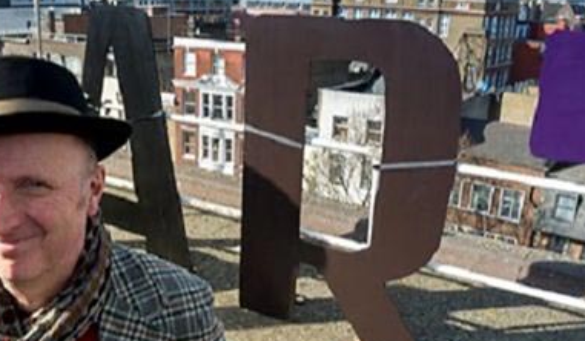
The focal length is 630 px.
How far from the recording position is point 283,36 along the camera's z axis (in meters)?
4.27

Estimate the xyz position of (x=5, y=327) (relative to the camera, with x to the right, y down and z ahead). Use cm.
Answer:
(-72, 40, 149)

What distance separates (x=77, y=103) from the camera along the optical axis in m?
1.58

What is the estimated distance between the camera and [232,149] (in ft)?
91.2

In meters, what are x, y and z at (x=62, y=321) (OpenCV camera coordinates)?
(-0.57, 0.37, 1.47)

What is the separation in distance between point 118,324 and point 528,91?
40223mm

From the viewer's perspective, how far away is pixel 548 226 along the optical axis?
27222 mm

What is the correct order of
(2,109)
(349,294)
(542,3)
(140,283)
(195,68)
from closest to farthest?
(2,109)
(140,283)
(349,294)
(195,68)
(542,3)

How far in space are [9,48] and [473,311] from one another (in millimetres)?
30364

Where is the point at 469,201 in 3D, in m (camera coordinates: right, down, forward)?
(7.44, 1.38, 28.63)

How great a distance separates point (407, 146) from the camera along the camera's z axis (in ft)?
13.0

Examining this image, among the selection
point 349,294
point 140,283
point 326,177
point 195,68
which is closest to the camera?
point 140,283

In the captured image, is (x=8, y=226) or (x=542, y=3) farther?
(x=542, y=3)

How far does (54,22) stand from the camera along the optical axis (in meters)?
41.2

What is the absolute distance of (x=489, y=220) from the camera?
28075 millimetres

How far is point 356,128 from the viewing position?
2694 centimetres

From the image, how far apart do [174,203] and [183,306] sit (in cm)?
331

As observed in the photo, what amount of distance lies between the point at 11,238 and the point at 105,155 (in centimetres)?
45

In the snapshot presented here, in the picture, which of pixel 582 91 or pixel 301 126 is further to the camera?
pixel 301 126

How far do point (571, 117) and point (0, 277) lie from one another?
2.99 metres

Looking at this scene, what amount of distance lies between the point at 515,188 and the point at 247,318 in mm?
24296

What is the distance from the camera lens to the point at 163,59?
37.8 meters

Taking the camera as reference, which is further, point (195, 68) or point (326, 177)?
point (195, 68)
